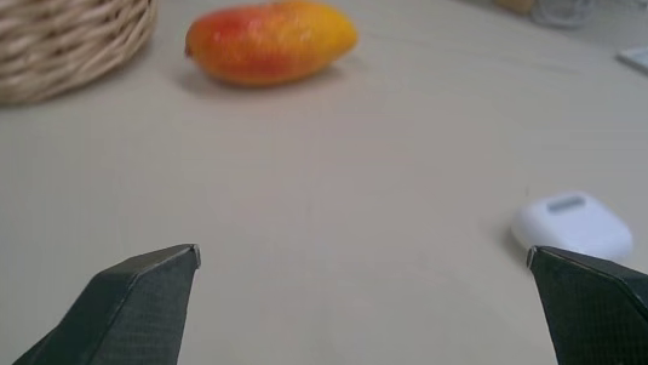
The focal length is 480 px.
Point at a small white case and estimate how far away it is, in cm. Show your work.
Position in the image: (572, 222)
Edge pixels: (515, 215), (629, 230)
Size in pixels = sqrt((629 - 515)**2 + (230 - 215)**2) = 115 px
Physical size ~ 5.4 cm
Distance from the camera = focal length * physical size / size in pixels = 480 * 5.4 / 115 = 22.5 cm
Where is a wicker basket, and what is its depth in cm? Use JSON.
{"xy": [47, 16], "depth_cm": 25.3}
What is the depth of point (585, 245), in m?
0.217
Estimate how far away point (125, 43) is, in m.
0.298
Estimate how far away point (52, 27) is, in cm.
25.7
